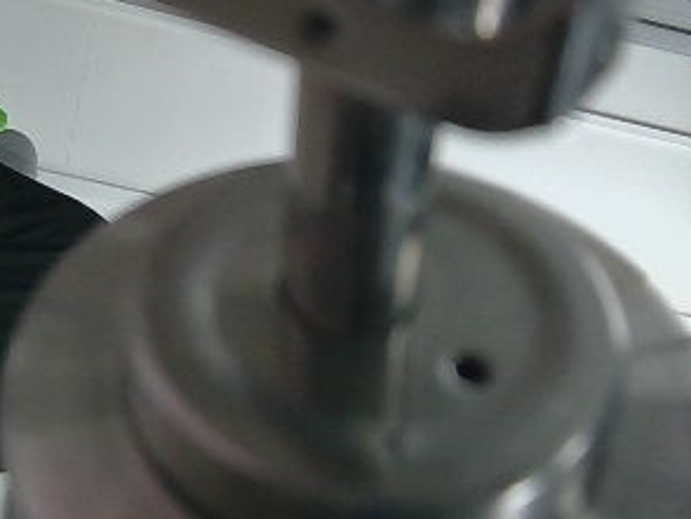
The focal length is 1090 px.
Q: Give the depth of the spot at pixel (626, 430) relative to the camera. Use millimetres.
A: 151
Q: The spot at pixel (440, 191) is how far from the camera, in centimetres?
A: 17
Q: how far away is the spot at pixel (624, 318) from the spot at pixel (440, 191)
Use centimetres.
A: 3
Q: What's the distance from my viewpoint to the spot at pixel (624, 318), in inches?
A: 6
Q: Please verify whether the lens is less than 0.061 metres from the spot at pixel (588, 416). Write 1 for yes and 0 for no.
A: 0
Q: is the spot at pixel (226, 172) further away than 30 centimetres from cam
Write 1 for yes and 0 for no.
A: 0
